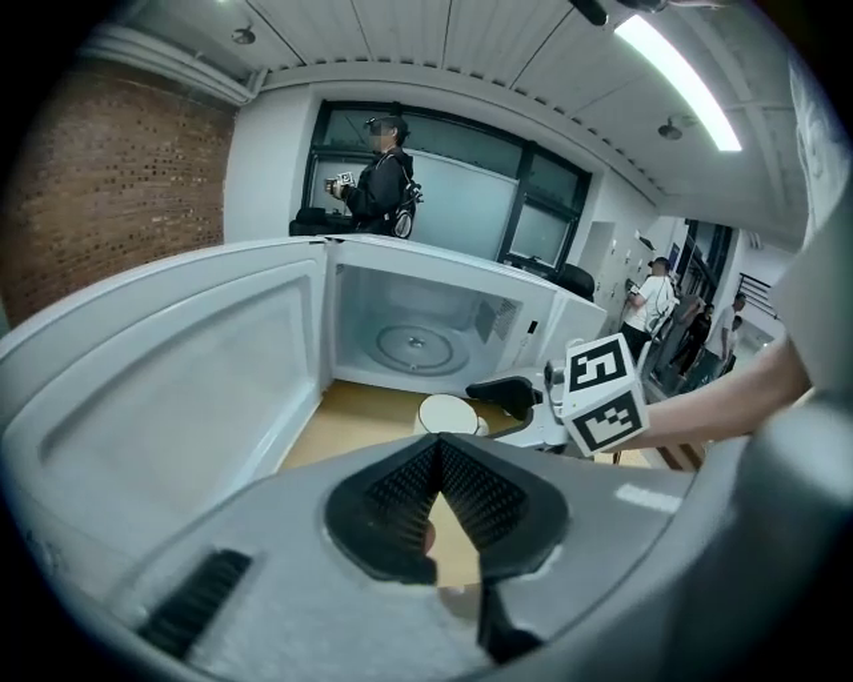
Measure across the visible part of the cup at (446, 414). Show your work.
Real span ≈ 7.3 cm
Opposite edges: (416, 414), (475, 414)
Apparent span = 475 − 416 = 59 px
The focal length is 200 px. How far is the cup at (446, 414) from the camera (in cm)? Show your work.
Distance = focal length × real span / apparent span = 200 × 7.3 / 59 = 24.7 cm
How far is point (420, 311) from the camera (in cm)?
57.3
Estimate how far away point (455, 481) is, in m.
0.091
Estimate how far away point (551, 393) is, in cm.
18.2
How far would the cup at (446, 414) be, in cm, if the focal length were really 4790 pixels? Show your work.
Distance = focal length × real span / apparent span = 4790 × 7.3 / 59 = 592.7 cm
